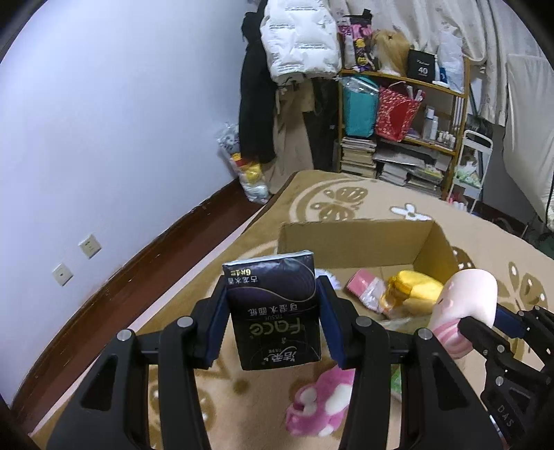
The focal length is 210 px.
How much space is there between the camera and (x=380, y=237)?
1.012 ft

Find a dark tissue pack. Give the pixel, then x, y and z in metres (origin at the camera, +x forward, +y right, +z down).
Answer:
(275, 312), at (0.103, 0.001, 0.044)

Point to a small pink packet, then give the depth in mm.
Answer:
(364, 282), 302 mm

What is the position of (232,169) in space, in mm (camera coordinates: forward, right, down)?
(1375, -277, -382)

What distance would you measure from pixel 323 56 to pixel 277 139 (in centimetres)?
56.7

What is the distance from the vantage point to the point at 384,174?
1150 millimetres

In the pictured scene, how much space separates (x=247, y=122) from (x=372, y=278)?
102.0 centimetres

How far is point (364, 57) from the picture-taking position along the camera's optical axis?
778 mm

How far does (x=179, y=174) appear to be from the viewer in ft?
3.48

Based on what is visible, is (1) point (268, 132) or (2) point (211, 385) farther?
(1) point (268, 132)

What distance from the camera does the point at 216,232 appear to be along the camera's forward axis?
1262 mm

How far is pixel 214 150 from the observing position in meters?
1.19

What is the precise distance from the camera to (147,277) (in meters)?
1.01

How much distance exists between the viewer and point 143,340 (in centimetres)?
6.5

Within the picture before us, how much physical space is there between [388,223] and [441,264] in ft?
0.37

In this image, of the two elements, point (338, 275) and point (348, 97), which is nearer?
point (338, 275)

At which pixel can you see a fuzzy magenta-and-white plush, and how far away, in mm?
(322, 405), 172 mm

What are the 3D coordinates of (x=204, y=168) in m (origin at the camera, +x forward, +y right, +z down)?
(1.185, -0.411, -0.342)

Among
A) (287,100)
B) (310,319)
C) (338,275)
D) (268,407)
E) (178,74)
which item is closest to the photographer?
(310,319)

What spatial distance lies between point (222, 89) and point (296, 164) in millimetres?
651
